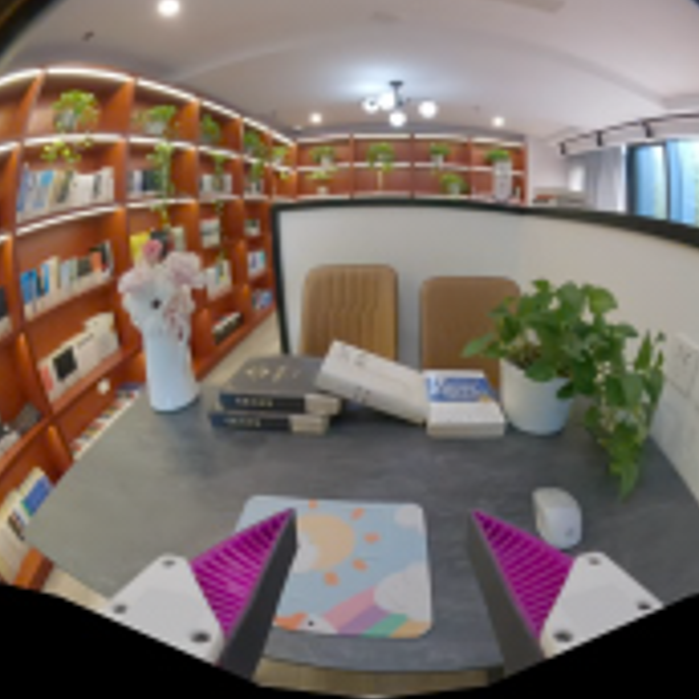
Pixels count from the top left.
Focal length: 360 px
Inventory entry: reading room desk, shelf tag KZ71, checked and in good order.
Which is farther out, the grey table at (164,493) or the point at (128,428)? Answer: point at (128,428)
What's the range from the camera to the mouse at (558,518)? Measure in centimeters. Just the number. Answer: 35.3
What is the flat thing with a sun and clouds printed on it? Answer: It looks like a mouse pad.
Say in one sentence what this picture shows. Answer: A two-jawed gripper is held over a grey table with books, a vase of flowers, a leafy plant and a mouse on it, in a room lined with bookshelves.
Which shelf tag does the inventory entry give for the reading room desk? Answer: The shelf tag is KZ71.
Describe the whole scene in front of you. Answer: My gripper, with its magenta ridged inner pads, is over a grey table holding several items, including thick books and a leafy plant in a white pot. Two tan chair backs and a pale partition stand behind the table. Lit wooden shelves full of books and trailing plants run along the left and the back of the room.
